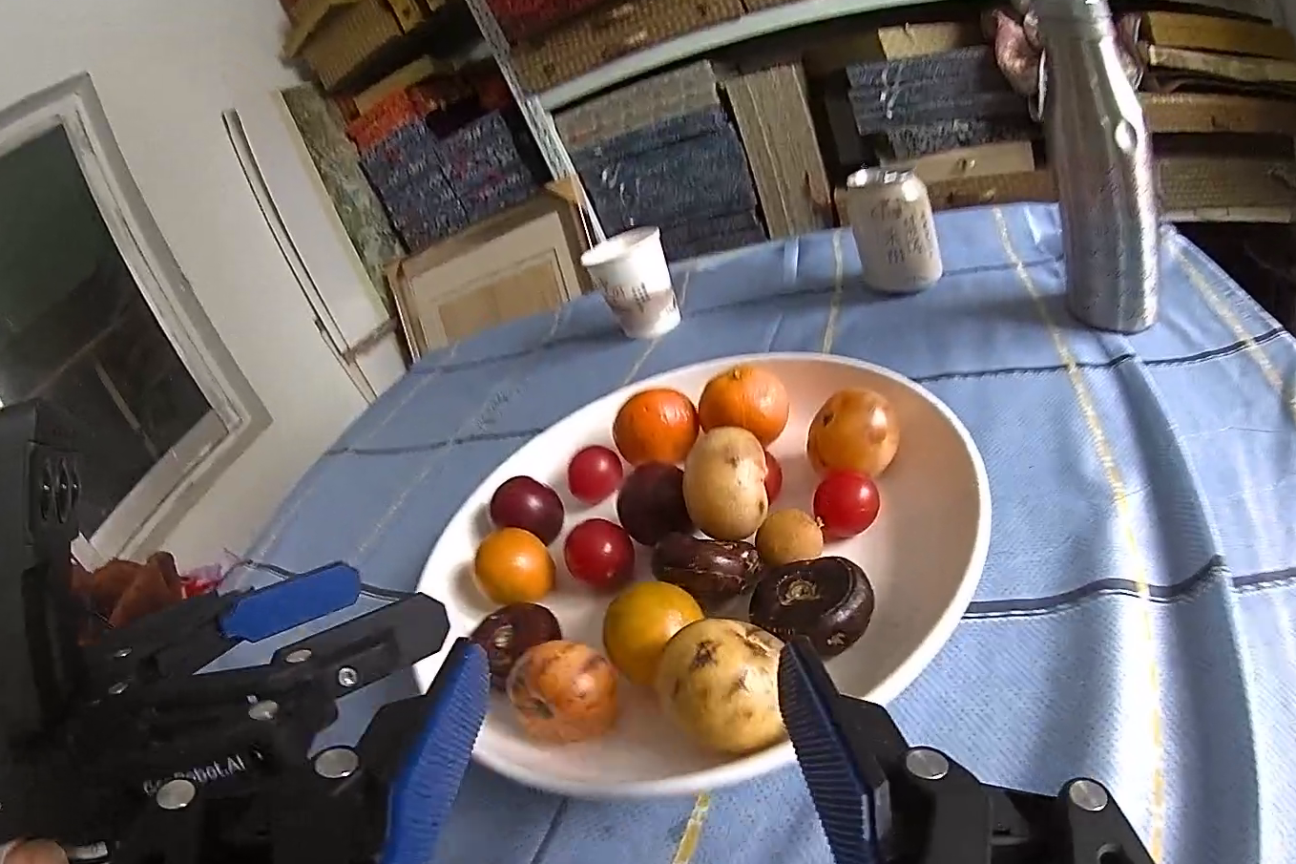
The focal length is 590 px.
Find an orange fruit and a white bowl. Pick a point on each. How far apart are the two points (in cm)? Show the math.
Orange fruit: at (656, 423), depth ~ 29.6 cm
White bowl: at (920, 553), depth ~ 20.2 cm
Offset in the image plane ~ 11.3 cm
Depth offset = 29.6 - 20.2 = 9.4 cm
Straight-line distance = sqrt(offset in the image plane**2 + depth offset**2) = sqrt(11.3**2 + 9.4**2) = 14.7 cm
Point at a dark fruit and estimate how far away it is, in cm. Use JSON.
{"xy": [820, 600], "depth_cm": 18.8}
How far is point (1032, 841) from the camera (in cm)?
5.9
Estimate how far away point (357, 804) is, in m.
0.067
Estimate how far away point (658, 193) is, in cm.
124.0
